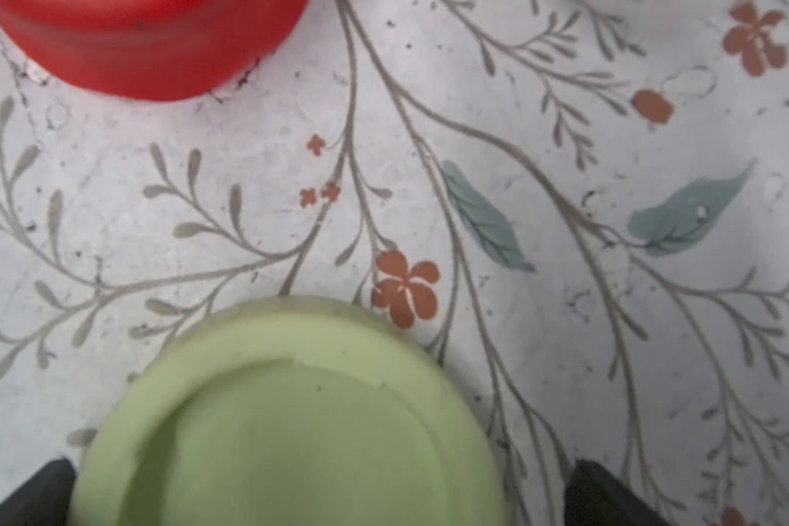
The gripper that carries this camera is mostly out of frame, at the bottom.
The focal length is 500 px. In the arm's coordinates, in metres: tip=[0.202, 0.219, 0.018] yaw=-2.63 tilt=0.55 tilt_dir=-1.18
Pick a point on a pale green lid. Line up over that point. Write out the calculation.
Pale green lid: pixel (287, 520)
Where the gripper would land: (327, 493)
Offset right in the image ≈ -0.008 m
Offset up in the image ≈ -0.004 m
Image right, in the arm's axes = (cos(yaw), sin(yaw)) = (cos(-2.63), sin(-2.63)) = (-0.872, -0.490)
Image up, in the arm's axes = (-sin(yaw), cos(yaw)) = (0.490, -0.872)
Move = offset right × image right + offset up × image up = -0.008 × (-0.872, -0.490) + (-0.004) × (0.490, -0.872) = (0.005, 0.007) m
Goal = tip + move = (0.202, 0.219) + (0.005, 0.007) = (0.207, 0.226) m
Length of the move = √(0.005² + 0.007²) = 0.009 m
Lined up to begin with (within 0.02 m)? 0.009 < 0.02, so yes
